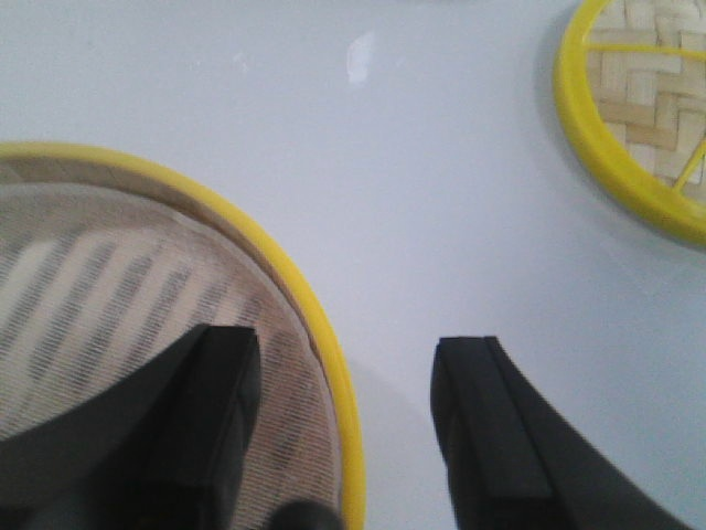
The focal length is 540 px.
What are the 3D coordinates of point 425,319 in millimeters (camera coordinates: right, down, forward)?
(41, 45, 310)

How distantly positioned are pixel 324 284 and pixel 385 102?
0.139 m

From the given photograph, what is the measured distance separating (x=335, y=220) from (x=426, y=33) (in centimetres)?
16.9

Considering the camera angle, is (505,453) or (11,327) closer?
(505,453)

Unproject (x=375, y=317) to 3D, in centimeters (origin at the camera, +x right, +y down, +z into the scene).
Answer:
(1.2, 4.4, 30.8)

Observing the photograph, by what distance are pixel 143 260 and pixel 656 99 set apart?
323 millimetres

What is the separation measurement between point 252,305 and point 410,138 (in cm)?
16.3

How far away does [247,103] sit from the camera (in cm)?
36.3

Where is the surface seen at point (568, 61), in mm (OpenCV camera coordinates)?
(145, -121, 368)

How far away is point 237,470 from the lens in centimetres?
9.2

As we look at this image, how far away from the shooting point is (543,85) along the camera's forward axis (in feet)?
1.270

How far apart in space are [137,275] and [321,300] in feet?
0.327

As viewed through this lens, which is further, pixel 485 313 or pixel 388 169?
pixel 388 169

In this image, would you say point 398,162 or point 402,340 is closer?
point 402,340

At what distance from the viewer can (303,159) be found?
13.69 inches

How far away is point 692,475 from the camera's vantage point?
285 millimetres

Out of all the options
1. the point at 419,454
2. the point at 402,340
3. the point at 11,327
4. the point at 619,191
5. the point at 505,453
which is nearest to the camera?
the point at 505,453

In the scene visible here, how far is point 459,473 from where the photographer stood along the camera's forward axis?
0.089m

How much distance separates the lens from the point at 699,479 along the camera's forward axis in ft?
0.934

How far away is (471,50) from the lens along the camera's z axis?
0.397 m

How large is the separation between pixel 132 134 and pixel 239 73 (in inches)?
3.24

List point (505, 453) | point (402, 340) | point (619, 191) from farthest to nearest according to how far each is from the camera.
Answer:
point (619, 191) → point (402, 340) → point (505, 453)

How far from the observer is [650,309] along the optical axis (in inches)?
12.70
